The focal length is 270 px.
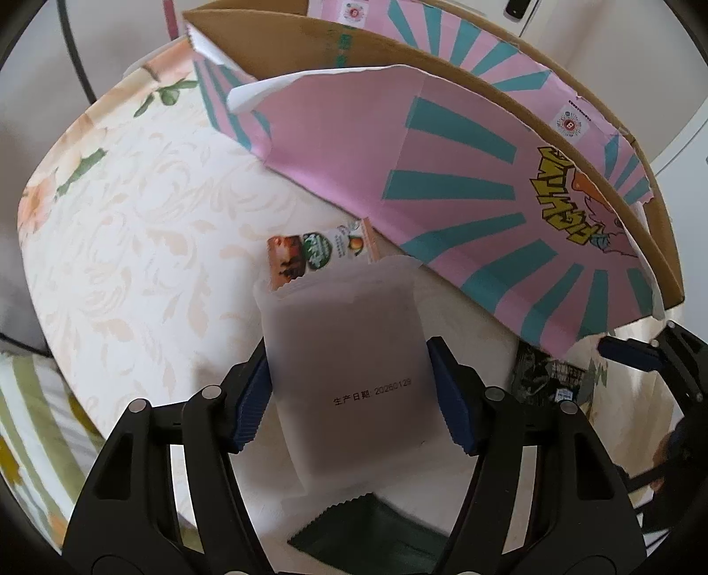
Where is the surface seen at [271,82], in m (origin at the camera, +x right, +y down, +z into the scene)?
(-0.030, -0.068, 0.079)

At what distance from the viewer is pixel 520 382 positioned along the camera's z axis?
127mm

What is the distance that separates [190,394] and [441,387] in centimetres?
11.5

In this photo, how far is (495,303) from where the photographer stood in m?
0.135

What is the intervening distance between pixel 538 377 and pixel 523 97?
21.4 centimetres

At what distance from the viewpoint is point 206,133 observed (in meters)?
0.171

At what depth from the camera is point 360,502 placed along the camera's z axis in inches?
3.74

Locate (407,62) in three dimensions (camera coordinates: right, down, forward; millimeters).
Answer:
(17, -66, 68)

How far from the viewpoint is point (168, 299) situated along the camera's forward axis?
0.400 feet

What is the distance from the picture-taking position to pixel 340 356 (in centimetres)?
9.1

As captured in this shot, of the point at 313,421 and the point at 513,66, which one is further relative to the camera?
the point at 513,66

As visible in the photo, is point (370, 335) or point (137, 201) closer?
point (370, 335)

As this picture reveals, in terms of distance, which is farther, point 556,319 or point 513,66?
point 513,66

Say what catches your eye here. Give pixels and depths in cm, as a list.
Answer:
- small colourful packet (318,257): 13.5 cm
- frosted white snack packet (347,354): 9.2 cm

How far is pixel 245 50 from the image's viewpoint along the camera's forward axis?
0.092 metres

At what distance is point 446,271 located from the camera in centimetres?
14.1

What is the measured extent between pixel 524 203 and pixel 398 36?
0.211 meters
